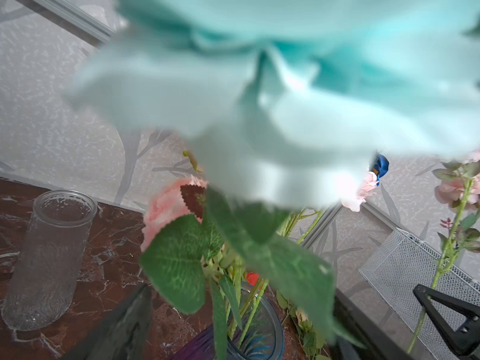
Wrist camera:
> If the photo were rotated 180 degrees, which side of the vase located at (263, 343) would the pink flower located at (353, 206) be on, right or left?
left
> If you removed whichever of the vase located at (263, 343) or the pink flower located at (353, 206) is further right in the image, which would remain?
the vase
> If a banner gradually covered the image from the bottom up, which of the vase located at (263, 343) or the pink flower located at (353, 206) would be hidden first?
the vase
